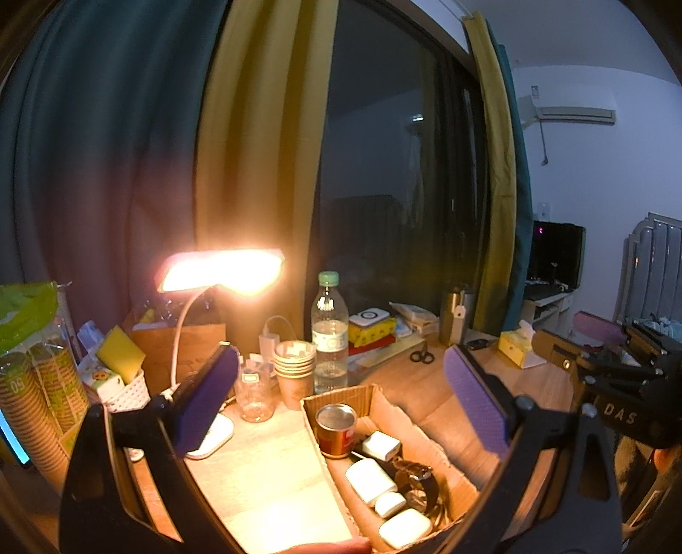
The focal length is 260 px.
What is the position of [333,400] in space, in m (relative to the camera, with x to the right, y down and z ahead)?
(-0.008, 0.190, 0.368)

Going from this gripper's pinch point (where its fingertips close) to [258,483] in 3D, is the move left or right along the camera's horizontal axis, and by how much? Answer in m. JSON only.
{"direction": "left", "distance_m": 0.101}

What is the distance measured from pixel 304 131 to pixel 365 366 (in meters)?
0.524

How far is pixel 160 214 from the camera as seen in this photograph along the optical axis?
1.192 ft

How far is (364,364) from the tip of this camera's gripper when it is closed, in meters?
0.475

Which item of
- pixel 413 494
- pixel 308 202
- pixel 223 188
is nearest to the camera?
pixel 413 494

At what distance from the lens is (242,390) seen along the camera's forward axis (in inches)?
13.92

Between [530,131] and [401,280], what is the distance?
6.302ft

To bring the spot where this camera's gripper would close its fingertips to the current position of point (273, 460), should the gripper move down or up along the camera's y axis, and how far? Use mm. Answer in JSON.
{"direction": "down", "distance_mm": 222}

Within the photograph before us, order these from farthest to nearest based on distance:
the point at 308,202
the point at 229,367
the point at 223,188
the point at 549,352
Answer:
the point at 308,202, the point at 223,188, the point at 549,352, the point at 229,367

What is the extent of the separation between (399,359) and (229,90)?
0.679m

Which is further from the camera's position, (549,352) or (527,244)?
(527,244)

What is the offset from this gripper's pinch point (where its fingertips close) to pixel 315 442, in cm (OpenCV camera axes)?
(-2.8, 17.6, 15.3)

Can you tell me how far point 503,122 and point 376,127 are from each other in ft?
2.485

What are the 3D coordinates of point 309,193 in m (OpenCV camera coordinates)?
(-0.059, -0.173, 0.529)

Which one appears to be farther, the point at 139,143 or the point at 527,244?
the point at 527,244

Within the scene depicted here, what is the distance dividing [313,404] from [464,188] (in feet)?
3.997

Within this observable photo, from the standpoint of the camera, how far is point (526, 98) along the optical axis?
1.428m

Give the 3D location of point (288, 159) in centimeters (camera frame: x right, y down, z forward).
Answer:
(-10.0, -23.7, 49.2)

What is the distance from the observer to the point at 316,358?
417 millimetres

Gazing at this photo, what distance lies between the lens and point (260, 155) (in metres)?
0.458

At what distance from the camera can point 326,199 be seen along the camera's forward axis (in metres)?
0.708

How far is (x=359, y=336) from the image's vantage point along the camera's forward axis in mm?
581

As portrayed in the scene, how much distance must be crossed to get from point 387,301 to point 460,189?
70.4 centimetres

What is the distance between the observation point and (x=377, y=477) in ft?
0.768

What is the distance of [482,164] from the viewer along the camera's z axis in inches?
44.25
